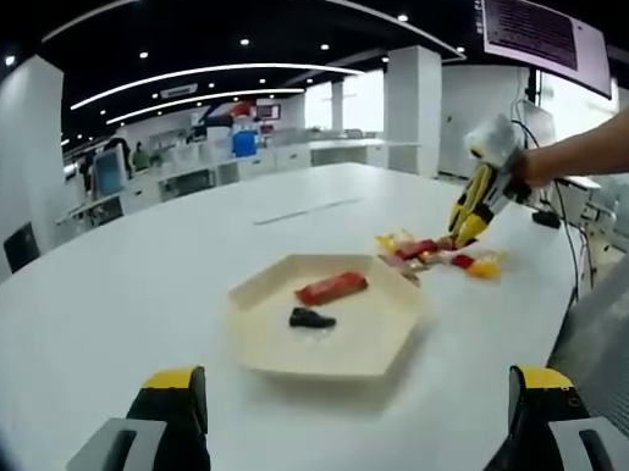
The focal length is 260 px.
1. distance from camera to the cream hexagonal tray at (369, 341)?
about 24 cm
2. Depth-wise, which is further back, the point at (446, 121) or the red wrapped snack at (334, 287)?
the point at (446, 121)
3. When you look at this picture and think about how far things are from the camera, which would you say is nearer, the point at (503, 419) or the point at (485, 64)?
the point at (503, 419)
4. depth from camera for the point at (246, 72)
about 527 cm
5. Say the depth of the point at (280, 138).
about 418 cm
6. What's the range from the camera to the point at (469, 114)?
about 393 cm
